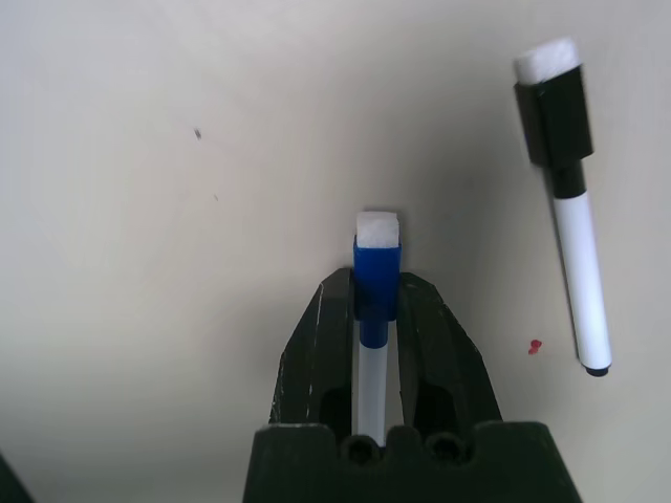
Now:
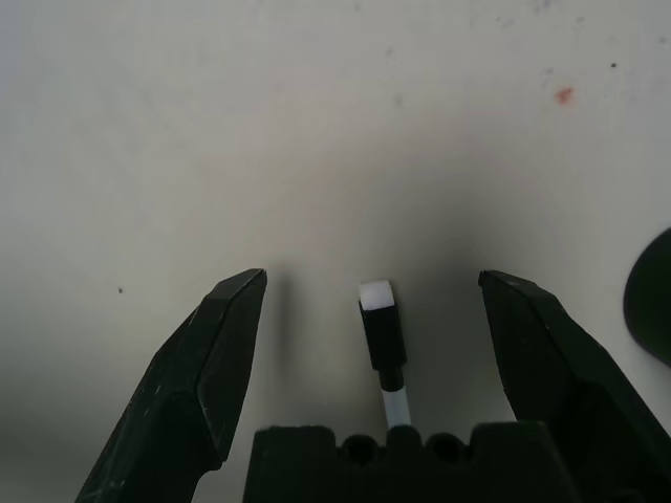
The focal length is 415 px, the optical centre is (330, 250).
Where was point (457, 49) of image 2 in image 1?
out of view
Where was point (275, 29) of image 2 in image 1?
out of view
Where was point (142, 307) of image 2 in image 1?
[237, 152]
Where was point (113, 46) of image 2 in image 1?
out of view
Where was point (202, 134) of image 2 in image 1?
out of view
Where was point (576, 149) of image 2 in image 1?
out of view
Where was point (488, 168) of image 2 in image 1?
out of view
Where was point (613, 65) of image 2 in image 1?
out of view
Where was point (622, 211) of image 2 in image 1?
out of view
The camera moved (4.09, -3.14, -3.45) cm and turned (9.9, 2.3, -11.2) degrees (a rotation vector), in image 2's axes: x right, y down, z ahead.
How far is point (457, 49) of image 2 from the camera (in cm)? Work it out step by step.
In image 1: out of view, so can't triangulate
Estimated depth ~ 12.8 cm
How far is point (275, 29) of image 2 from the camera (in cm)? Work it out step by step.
In image 1: out of view, so can't triangulate
Estimated depth ~ 12.3 cm
